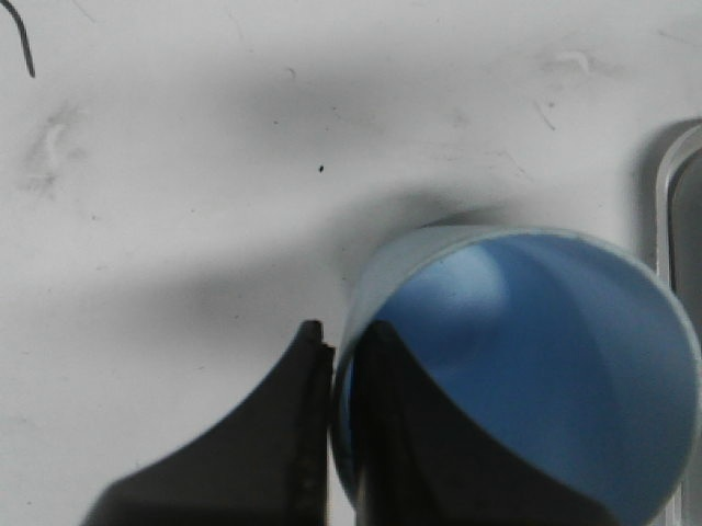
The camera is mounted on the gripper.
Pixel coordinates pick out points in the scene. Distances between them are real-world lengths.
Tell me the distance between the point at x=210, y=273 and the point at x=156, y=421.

Approx. 0.055 meters

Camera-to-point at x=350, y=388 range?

Approx. 0.117 meters

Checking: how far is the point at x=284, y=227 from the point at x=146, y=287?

Approx. 0.050 meters

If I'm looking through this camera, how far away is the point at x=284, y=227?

Approx. 0.181 meters

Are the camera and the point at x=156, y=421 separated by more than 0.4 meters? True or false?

False

